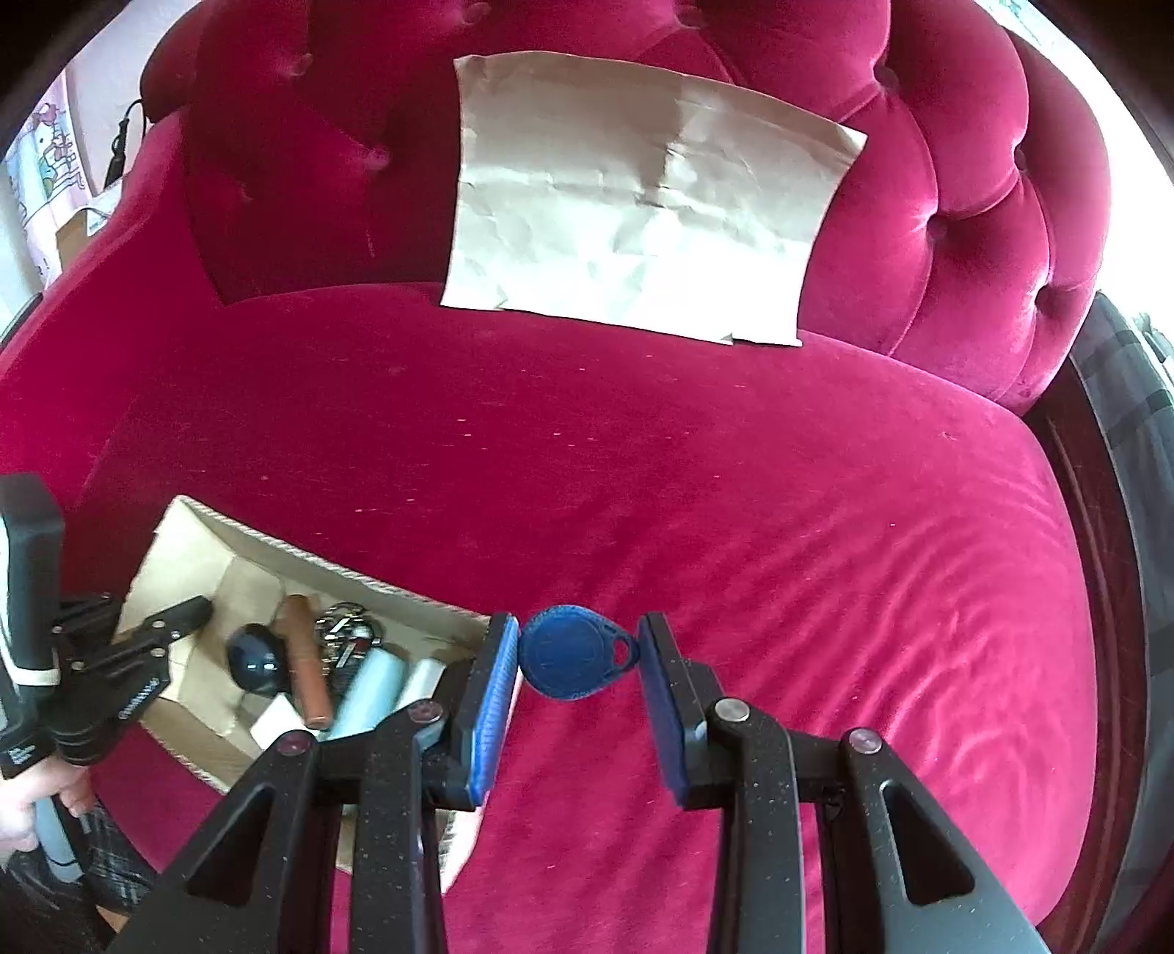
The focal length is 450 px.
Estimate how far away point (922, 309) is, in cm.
31.9
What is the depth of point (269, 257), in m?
0.365
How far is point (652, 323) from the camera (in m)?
0.340
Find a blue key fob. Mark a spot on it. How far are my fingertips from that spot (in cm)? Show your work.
Where the fingertips would meet: at (585, 631), depth: about 12.9 cm
Blue key fob: at (573, 650), depth: about 11.5 cm
Ahead = object depth - fingertip depth = 11.5 - 12.9 = -1.4 cm
Right of the fingertips: about -0.3 cm
Down from the fingertips: about 0.1 cm
Distance = sqrt(ahead^2 + right^2 + down^2) = sqrt((-1.4)^2 + (-0.3)^2 + 0.1^2) = 1.4 cm
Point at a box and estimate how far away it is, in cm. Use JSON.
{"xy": [213, 558], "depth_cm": 21.1}
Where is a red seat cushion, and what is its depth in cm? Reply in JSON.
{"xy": [808, 514], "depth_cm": 26.2}
